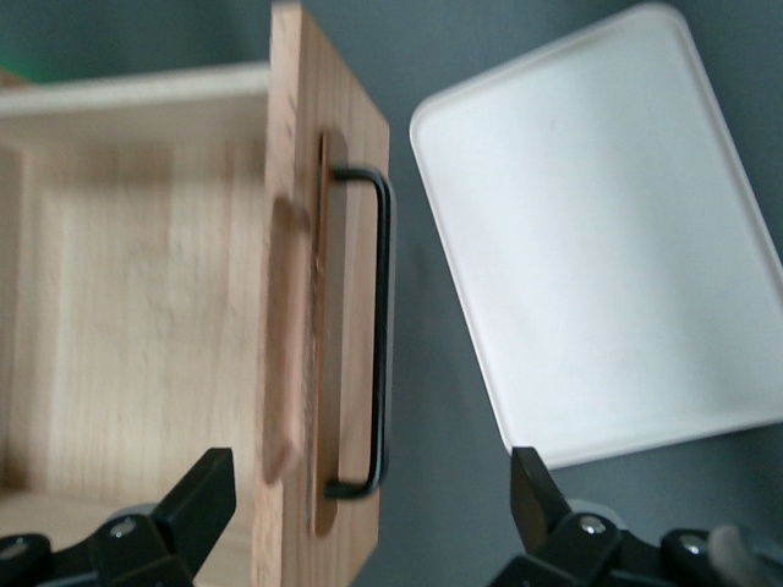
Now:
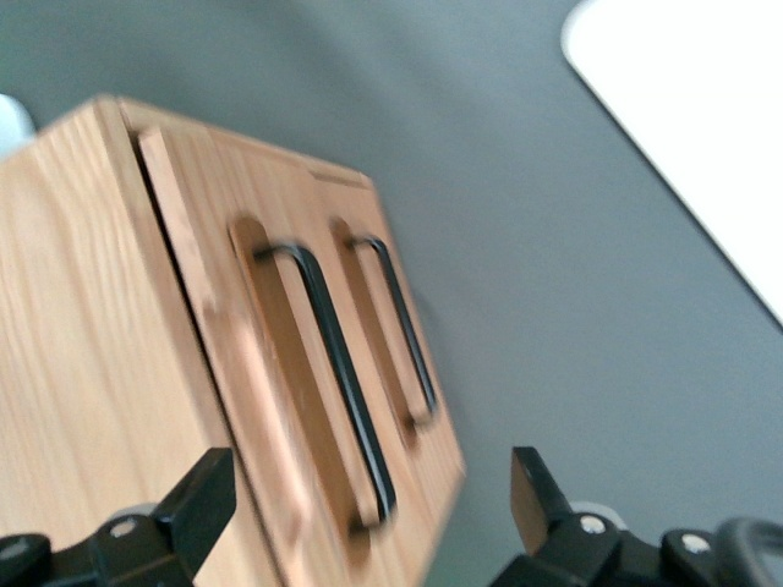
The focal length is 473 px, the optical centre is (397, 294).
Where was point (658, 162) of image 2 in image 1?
[454, 257]
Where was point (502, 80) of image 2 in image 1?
hidden
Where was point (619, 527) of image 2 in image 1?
on the gripper
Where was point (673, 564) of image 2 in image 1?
on the gripper
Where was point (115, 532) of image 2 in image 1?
on the gripper
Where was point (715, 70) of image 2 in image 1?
[518, 198]
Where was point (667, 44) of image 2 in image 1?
[489, 163]
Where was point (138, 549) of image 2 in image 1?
on the gripper
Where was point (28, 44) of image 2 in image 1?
out of view
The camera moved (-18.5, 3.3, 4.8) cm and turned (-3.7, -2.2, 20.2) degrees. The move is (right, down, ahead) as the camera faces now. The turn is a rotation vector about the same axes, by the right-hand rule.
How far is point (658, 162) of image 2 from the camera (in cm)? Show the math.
Match in image 1: (454, 257)
Lens distortion: small
With the camera's turn undone = (454, 257) rotated by (3.7, 2.2, -20.2) degrees = (451, 206)
Parallax in x = 451 - 658 = -207 px
Pixels from centre = 451 - 397 = 54 px
Depth = (focal length * move right - pixels from centre * move ahead) / parallax = (473 * (-18.5) - 54 * 4.8) / (-207) = (-8750.5 - 259.2) / (-207) = -9009.7 / (-207) = 43.5 cm
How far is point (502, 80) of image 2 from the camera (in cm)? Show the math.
Match in image 1: hidden, so can't triangulate
Estimated depth: about 45.8 cm
